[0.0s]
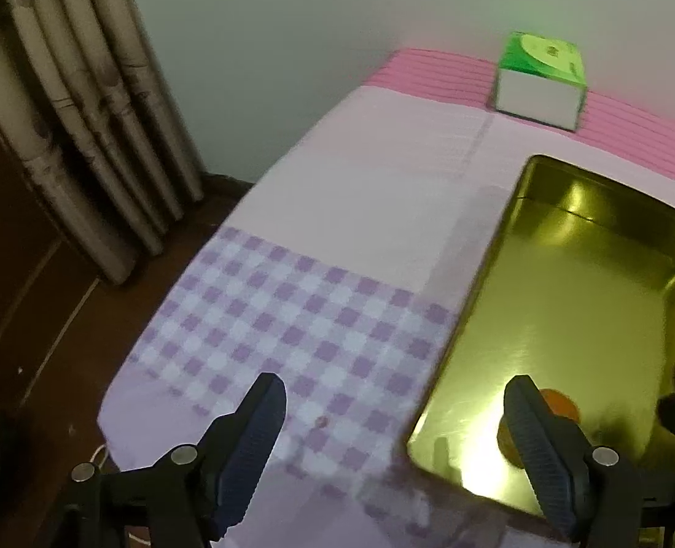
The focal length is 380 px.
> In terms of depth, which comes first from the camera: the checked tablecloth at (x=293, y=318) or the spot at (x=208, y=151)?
The checked tablecloth at (x=293, y=318)
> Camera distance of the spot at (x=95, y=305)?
99.7 cm
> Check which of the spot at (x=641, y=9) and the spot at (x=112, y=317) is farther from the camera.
The spot at (x=112, y=317)
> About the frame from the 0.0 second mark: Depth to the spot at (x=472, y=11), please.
38.7 cm
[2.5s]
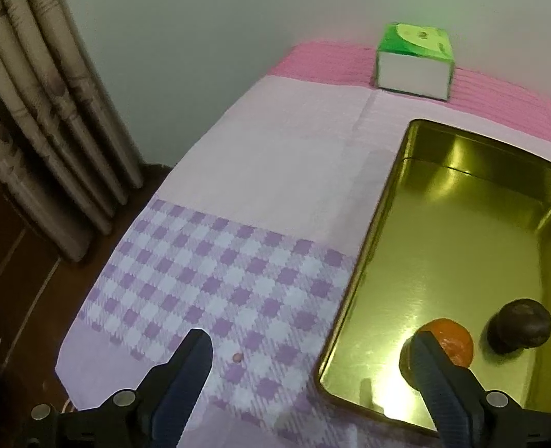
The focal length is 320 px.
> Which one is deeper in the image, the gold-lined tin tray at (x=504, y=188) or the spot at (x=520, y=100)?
The spot at (x=520, y=100)
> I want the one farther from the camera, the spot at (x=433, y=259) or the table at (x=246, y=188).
The table at (x=246, y=188)
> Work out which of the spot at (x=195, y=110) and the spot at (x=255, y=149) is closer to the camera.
The spot at (x=255, y=149)
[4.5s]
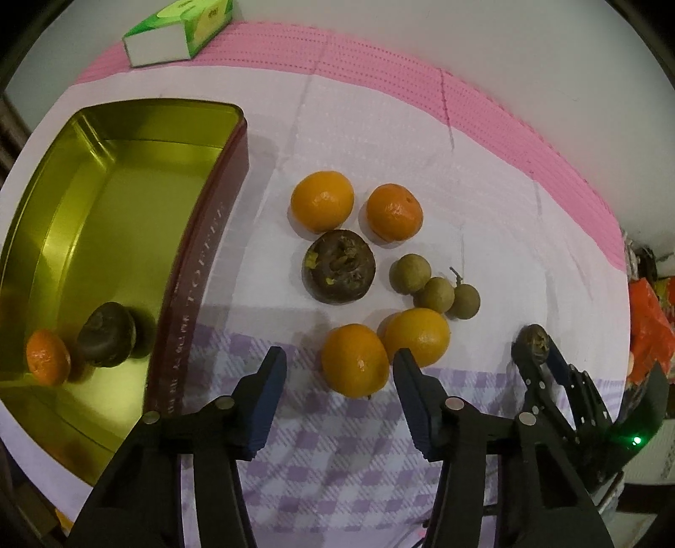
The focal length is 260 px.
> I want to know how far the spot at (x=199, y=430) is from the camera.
6.1 cm
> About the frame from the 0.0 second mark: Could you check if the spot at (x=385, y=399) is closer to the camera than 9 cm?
No
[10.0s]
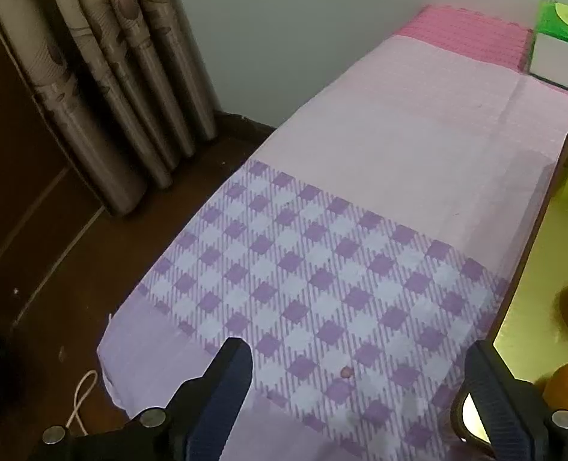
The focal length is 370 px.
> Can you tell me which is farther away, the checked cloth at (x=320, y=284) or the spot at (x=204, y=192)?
The spot at (x=204, y=192)
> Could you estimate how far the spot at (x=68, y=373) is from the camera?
83.6 cm
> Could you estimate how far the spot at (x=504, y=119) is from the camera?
27.2 cm
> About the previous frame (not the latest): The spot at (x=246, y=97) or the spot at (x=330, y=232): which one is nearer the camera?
The spot at (x=330, y=232)
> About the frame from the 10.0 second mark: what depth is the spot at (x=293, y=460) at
16.9 cm
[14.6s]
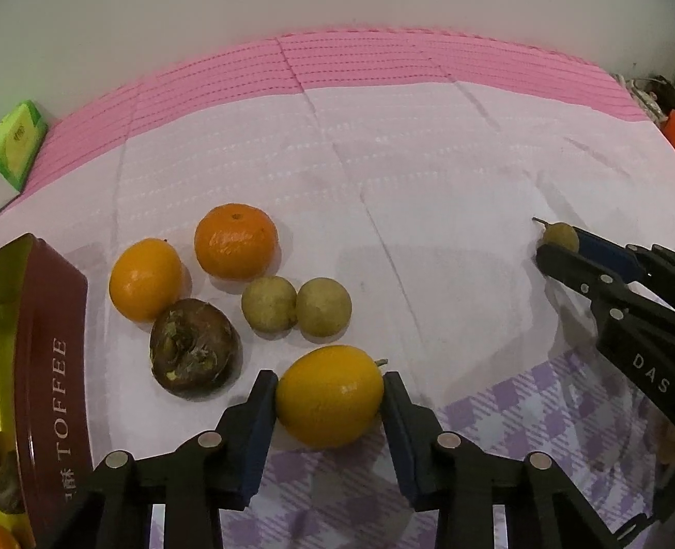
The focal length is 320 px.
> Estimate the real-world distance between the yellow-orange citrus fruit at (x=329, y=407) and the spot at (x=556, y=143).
29.0 cm
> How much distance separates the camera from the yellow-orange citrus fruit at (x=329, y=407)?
9.4 cm
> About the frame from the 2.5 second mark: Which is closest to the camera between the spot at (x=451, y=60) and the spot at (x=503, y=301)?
The spot at (x=503, y=301)
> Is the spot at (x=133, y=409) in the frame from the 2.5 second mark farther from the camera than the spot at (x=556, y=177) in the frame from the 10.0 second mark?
No
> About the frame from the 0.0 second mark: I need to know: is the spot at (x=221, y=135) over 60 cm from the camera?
Yes
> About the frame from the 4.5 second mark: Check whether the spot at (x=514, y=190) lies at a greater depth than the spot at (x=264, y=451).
Yes
